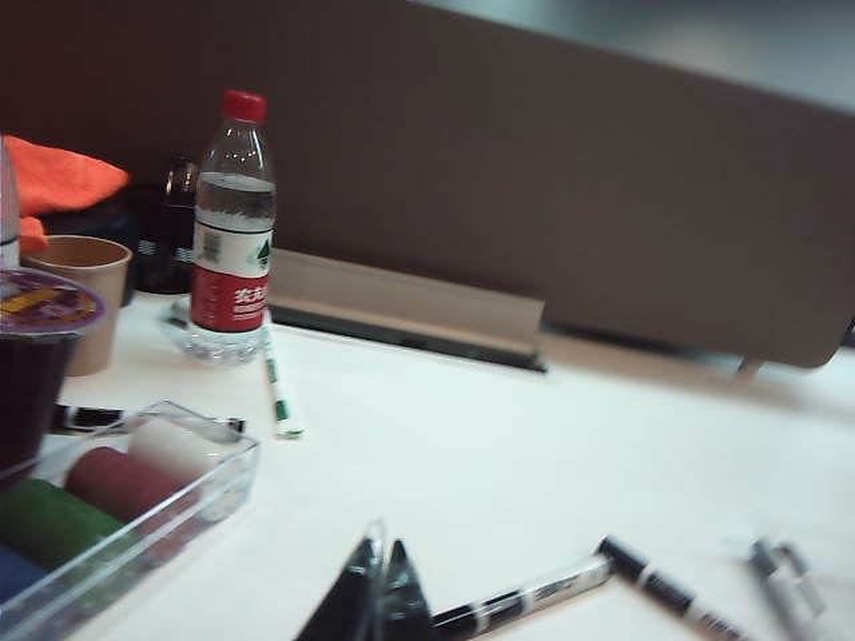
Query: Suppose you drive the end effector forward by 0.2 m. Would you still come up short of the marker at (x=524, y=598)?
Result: no
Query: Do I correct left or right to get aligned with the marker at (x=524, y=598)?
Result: It's right for the marker at (x=524, y=598).
